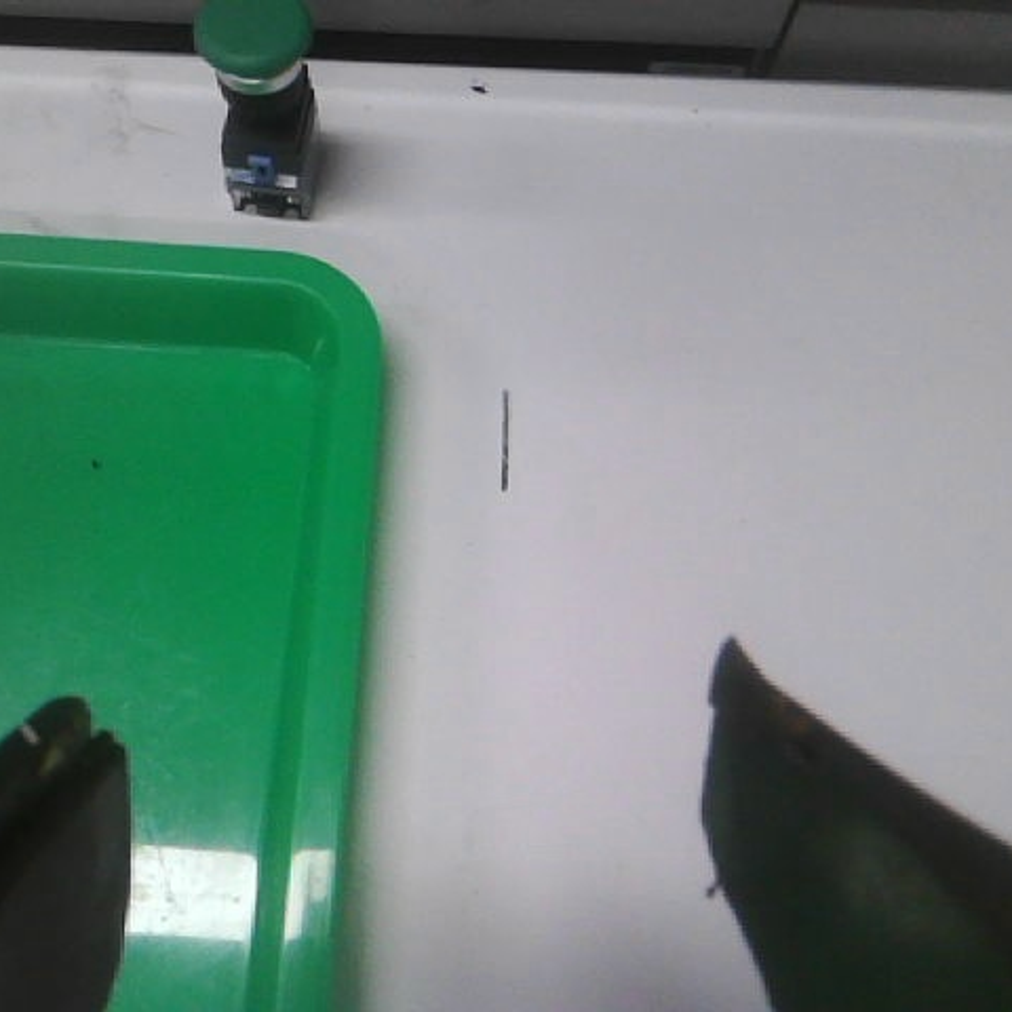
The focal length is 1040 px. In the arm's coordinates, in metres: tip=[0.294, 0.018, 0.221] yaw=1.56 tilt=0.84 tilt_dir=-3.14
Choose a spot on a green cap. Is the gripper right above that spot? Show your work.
Green cap: at (241, 36)
Spot straight below the gripper: (430, 924)
Error right in the image ≈ -0.050 m
Error up in the image ≈ 0.249 m
Image right, in the arm's axes = (cos(yaw), sin(yaw)) = (cos(1.56), sin(1.56)) = (0.011, 1.000)
Image up, in the arm's axes = (-sin(yaw), cos(yaw)) = (-1.000, 0.011)
Move = error right * image right + error up * image up = -0.050 * (0.011, 1.000) + 0.249 * (-1.000, 0.011) = (-0.250, -0.047) m
New position = tip + move = (0.294, 0.018) + (-0.250, -0.047) = (0.044, -0.029) m
Length of the move = sqrt((-0.250)^2 + (-0.047)^2) = 0.254 m
Lined up (within 0.02 m)? 0.254 >= 0.02, so no
